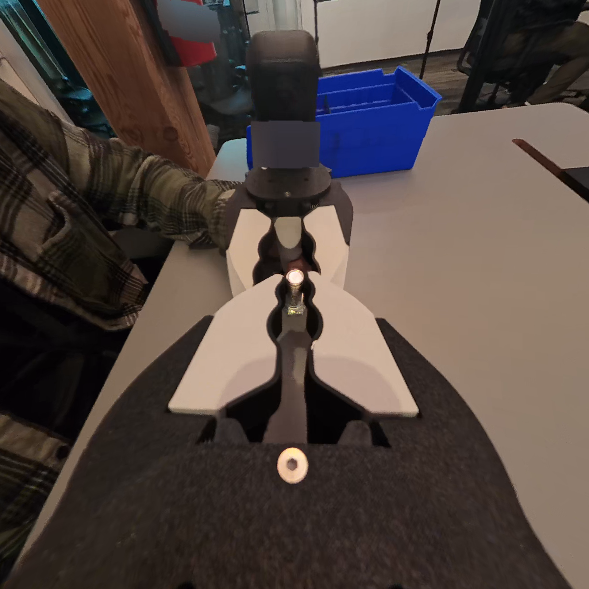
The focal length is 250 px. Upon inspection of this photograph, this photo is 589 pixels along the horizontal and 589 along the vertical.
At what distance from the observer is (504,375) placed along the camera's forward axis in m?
0.212

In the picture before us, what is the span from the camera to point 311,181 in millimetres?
204

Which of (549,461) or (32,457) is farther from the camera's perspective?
(32,457)

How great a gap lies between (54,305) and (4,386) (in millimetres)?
91

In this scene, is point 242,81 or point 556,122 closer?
point 556,122

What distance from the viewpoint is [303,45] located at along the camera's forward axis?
143 millimetres

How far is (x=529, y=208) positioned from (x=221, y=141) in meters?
2.581

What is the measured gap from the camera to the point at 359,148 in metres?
0.397

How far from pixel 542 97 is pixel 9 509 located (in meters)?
2.927

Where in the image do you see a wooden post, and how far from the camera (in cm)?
[127,79], 54.2 cm

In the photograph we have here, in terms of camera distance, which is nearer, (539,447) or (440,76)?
(539,447)

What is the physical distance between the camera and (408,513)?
0.043 m

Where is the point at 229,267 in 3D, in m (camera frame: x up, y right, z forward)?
(0.019, -0.045, 0.172)

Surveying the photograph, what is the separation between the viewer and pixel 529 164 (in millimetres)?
402

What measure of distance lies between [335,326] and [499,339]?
0.746 feet

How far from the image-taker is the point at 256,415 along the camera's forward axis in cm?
7.0

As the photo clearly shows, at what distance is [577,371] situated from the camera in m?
0.207

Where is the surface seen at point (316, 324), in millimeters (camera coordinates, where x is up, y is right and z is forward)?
(-12, 9, 94)

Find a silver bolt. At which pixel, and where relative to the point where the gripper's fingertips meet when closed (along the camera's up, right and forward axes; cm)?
(294,294), offset (-0.9, 0.0, -1.0)
